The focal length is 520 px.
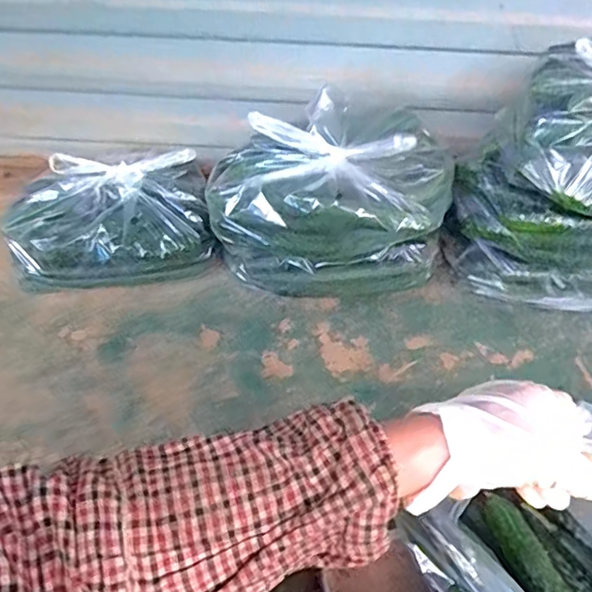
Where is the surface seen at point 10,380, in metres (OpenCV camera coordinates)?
(-0.492, 0.146, 0.897)

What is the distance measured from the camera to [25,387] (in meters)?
0.900

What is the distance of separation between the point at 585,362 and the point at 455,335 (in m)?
0.226

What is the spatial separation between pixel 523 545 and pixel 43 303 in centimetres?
86.4

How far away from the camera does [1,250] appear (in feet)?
3.521

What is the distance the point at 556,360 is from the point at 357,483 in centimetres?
78.7

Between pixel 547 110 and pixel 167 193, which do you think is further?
pixel 167 193

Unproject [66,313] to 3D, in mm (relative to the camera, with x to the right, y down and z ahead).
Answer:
(-426, 32, 967)

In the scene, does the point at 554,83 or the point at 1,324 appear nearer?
the point at 554,83

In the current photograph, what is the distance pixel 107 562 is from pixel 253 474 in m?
0.076

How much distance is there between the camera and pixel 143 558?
23.3 centimetres

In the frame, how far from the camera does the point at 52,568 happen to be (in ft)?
0.746

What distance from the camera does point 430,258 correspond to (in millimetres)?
871

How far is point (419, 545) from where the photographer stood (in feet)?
1.680

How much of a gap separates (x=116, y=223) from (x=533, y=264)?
712mm

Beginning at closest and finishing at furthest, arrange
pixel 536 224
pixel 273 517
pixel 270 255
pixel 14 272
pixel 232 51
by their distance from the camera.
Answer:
pixel 273 517, pixel 536 224, pixel 270 255, pixel 14 272, pixel 232 51

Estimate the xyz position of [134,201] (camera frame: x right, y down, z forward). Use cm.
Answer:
(-30.8, -18.0, 99.1)

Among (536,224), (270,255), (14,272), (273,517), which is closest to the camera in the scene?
(273,517)

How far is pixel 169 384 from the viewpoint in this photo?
889 millimetres

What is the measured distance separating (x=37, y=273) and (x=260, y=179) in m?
0.438

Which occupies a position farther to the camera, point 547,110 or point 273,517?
point 547,110

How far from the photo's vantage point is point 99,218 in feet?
3.174

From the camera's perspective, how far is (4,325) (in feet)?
3.128
